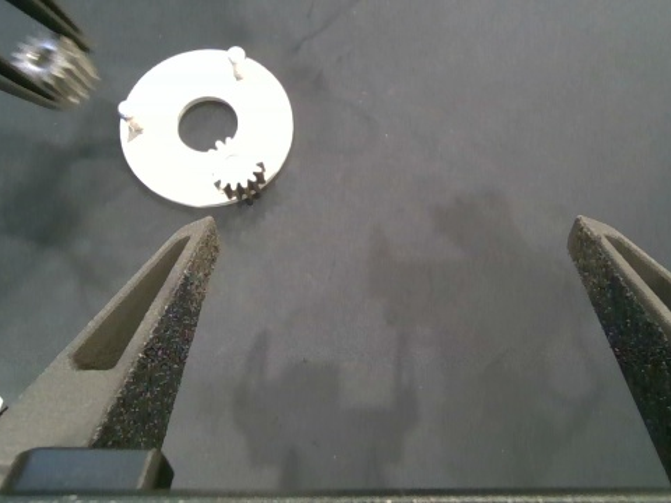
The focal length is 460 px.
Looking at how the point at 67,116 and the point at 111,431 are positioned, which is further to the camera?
the point at 67,116

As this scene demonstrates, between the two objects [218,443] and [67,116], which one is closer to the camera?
[218,443]

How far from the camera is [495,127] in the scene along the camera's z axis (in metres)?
0.39

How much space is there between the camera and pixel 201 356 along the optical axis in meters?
0.34

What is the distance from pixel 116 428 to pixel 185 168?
0.32 m

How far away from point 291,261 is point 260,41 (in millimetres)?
200

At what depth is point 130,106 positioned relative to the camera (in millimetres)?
359

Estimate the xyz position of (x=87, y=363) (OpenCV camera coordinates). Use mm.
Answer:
(-44, 20, 82)

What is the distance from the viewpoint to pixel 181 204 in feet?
1.20

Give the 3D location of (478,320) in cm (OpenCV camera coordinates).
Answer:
(11.2, 5.4, 35.0)

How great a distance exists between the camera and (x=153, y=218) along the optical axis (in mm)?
361

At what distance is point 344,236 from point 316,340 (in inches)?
3.29

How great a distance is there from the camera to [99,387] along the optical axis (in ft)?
0.25

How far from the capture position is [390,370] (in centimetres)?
34.1

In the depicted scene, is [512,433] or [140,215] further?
[140,215]

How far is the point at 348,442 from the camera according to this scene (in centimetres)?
32.9

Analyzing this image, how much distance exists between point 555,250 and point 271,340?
23.8cm
